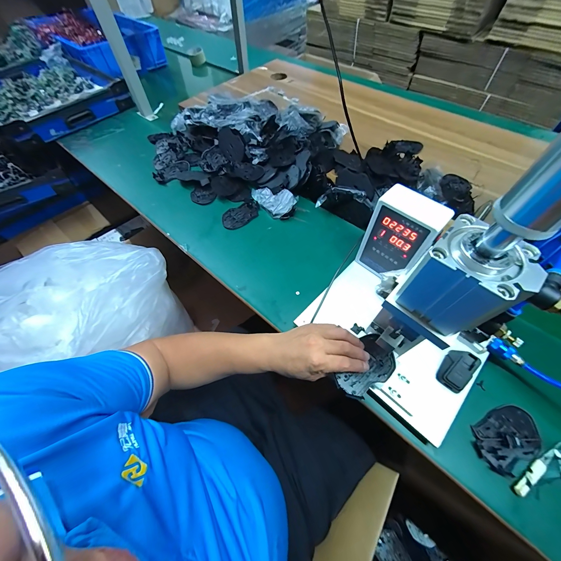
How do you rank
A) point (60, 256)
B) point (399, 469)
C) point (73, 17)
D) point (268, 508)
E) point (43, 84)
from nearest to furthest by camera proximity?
point (268, 508)
point (399, 469)
point (60, 256)
point (43, 84)
point (73, 17)

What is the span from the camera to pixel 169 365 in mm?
419

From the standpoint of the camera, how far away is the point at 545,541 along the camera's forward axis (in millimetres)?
336

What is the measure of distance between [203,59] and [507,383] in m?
1.847

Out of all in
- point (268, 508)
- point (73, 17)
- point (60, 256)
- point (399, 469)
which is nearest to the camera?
point (268, 508)

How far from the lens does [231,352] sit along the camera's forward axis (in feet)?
1.372

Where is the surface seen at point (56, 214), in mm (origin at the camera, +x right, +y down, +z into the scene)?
(-1086, -320, 1192)

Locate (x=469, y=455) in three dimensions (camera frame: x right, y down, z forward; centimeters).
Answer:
(30.4, 28.2, 39.6)

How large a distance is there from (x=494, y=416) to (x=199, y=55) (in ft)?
6.139

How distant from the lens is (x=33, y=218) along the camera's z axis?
1.168 metres

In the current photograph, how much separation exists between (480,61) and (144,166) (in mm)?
1678

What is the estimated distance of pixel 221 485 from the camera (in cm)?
32.9

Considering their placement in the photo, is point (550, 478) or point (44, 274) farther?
point (44, 274)

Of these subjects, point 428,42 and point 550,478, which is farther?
point 428,42

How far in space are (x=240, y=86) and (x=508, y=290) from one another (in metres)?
1.420

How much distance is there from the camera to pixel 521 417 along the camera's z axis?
1.367ft

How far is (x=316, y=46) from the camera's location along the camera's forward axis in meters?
1.814

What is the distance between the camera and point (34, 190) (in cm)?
95.9

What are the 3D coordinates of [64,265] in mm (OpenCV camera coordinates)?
(-717, -51, 818)

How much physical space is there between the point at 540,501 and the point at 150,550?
1.706 feet

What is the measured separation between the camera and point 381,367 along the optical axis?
40.1cm

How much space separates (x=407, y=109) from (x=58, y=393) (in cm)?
126.4

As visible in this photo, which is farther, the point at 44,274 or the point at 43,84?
the point at 43,84
